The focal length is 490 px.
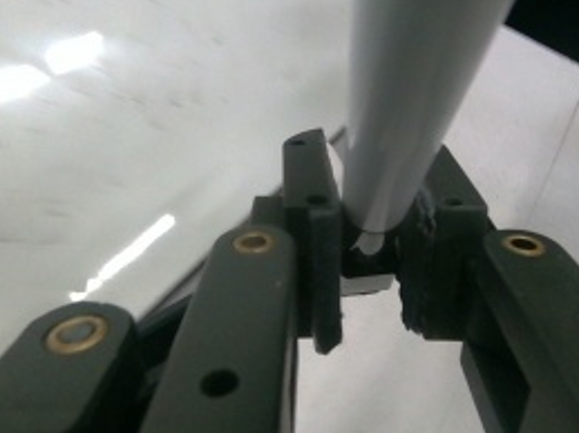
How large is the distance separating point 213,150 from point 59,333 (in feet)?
0.43

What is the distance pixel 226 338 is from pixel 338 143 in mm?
188

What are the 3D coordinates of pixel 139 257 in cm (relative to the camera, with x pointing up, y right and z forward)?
(-1.4, -4.9, 16.4)

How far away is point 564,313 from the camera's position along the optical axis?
0.06 m

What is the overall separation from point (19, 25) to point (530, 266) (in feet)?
0.50

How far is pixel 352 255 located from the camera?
3.80 inches

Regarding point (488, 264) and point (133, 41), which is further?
point (133, 41)

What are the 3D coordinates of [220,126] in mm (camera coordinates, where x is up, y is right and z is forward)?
(35, -26, 192)

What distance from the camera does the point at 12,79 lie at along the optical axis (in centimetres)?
14.5

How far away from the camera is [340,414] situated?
0.18 meters

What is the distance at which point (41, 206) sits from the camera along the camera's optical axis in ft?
0.48

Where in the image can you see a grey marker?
[421, 94]

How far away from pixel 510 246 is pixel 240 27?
0.16m

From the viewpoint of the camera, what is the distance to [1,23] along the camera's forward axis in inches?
5.69

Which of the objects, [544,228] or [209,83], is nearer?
[209,83]

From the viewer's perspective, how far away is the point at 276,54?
0.22 metres

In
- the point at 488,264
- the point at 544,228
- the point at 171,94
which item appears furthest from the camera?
the point at 544,228

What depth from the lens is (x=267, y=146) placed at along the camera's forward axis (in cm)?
20.6
